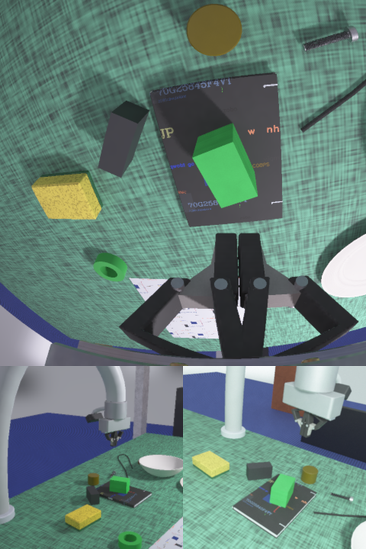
Tell me how far into the scene the bolt at (x=346, y=34) sits, measured from the camera. (Unit: cm)
15.4
What's the range from the camera to the spot at (x=74, y=231)? (Unit: cm)
37.8
Tell me which of the sponge at (x=68, y=195) and the cylinder at (x=213, y=30) is more distant from the lens.
sponge
Next: the block at (x=226, y=165) or the spot at (x=134, y=291), which is closer to the camera?
block at (x=226, y=165)
